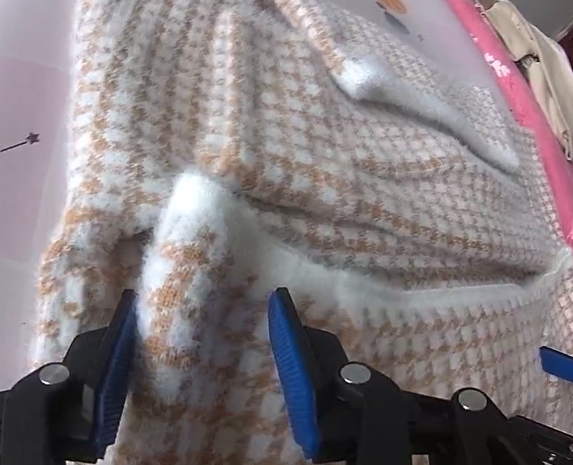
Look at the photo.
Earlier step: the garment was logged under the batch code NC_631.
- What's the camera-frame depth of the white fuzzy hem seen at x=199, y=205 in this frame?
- 4.7 inches
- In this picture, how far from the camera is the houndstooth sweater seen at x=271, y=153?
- 6.2 inches
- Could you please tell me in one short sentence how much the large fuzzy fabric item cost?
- I'm sorry, but I can't tell its price from the photo.
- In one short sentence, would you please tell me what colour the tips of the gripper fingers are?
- The tips of the gripper fingers are blue.
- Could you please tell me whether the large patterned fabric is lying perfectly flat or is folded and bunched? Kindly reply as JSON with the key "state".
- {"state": "folded and bunched"}
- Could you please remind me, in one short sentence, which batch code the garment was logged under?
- The garment was logged under batch code NC_631.
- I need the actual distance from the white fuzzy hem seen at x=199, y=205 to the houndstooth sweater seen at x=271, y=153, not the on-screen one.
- 2.0 inches
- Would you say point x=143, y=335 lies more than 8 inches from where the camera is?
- no
